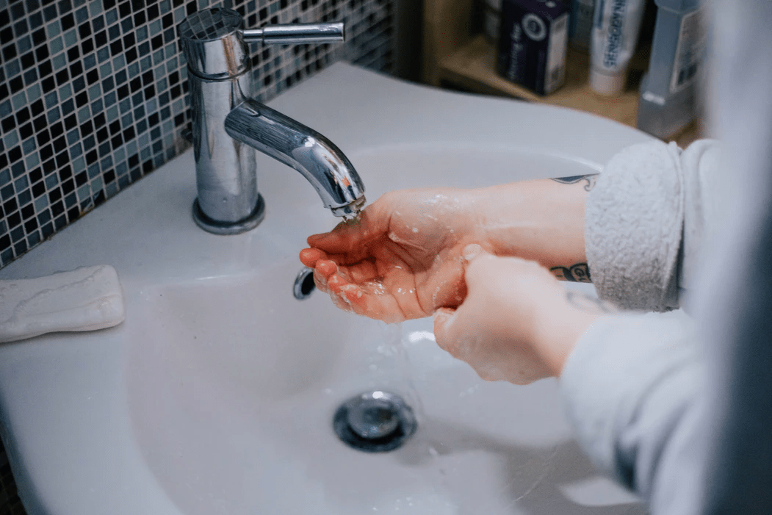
Question: Before I go further, how long is the grey fleece cuff at x=637, y=228? Roughly is fine.
Answer: 5 in

Question: How wide is the drain cover from the gripper's point of view? Roughly is fine.
Answer: 3 in

Question: Quick one: the grey fleece cuff at x=637, y=228 or the drain cover, which is farther out from the camera?
Answer: the drain cover

Question: Tell me the distance between the grey fleece cuff at x=637, y=228 and the wooden shelf at x=571, y=93. Roughly is fine.
Answer: 17 in

